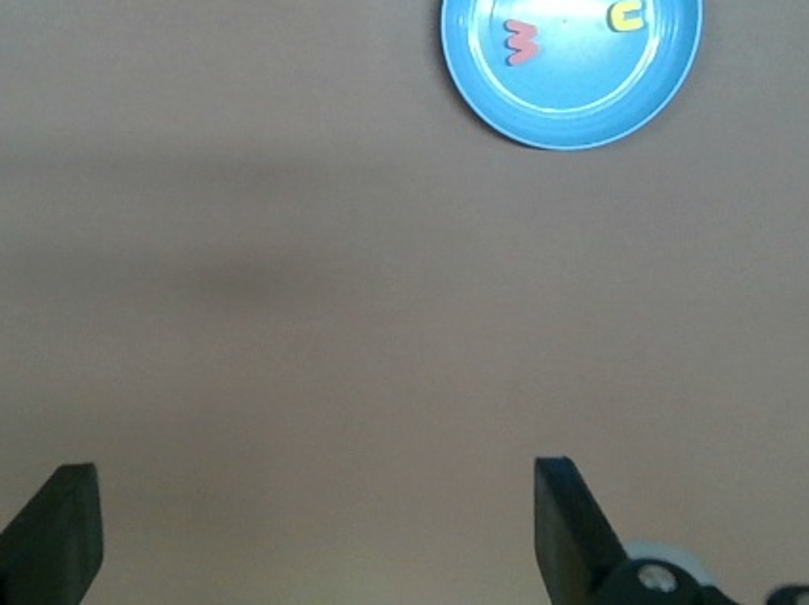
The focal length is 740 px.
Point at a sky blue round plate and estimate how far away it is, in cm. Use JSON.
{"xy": [572, 105], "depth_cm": 58.6}
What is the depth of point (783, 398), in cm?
63.0
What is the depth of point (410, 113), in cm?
60.1
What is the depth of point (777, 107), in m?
0.588
